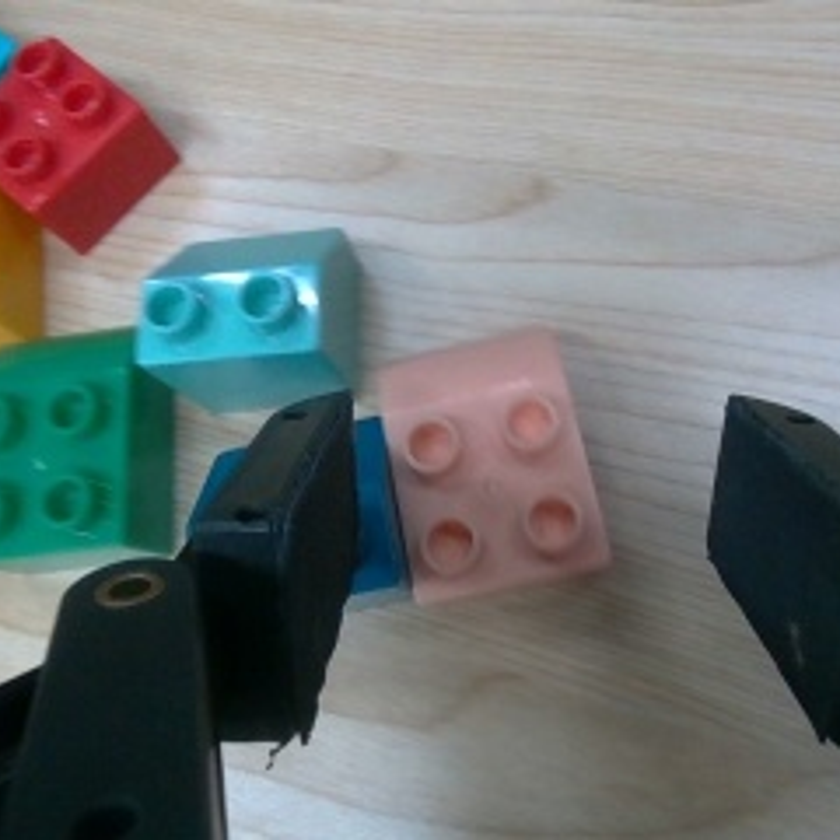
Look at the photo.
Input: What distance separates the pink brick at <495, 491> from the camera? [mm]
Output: 123 millimetres
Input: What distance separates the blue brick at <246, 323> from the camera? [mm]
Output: 126 millimetres
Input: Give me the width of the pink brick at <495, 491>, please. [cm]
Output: 3 centimetres
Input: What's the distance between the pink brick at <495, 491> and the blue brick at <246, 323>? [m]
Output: 0.05 metres
